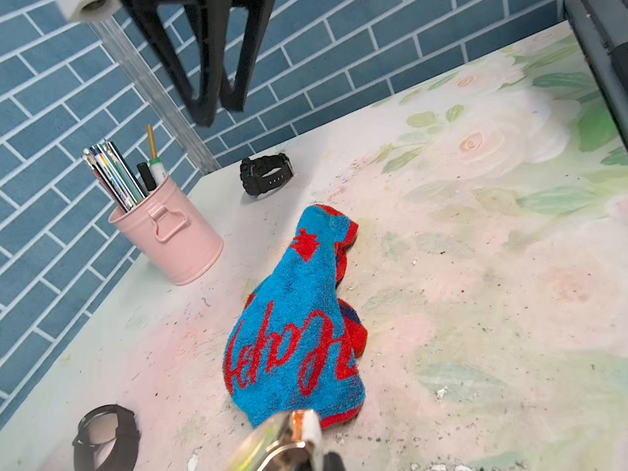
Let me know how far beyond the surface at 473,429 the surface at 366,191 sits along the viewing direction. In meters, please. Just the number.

0.218

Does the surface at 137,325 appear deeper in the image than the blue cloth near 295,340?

Yes.

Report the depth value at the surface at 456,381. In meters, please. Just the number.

0.194

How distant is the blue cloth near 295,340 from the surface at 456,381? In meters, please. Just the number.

0.098

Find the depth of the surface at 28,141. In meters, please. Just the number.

0.579

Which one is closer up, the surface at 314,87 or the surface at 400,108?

surface at 400,108

